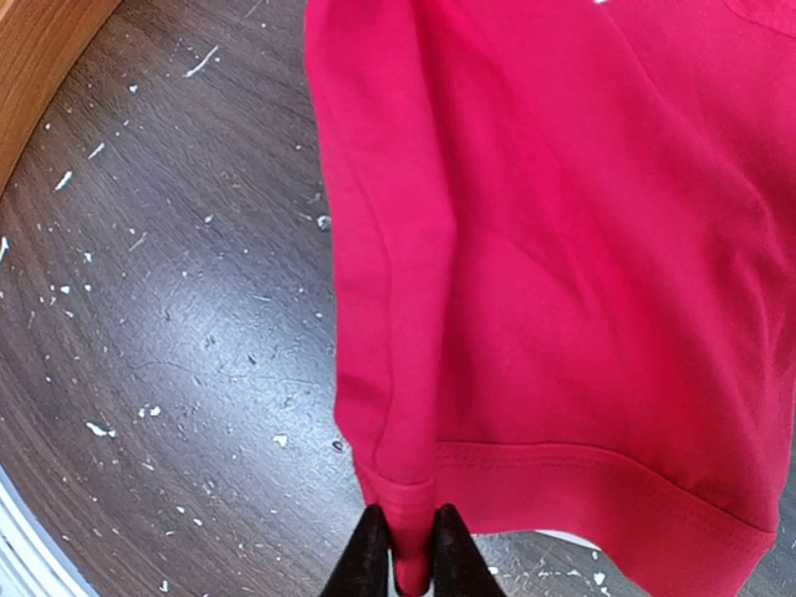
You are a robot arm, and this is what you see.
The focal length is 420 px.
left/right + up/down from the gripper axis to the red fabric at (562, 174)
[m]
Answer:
right 0.042 meters, up 0.075 meters
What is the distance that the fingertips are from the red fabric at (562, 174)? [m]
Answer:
0.099 meters
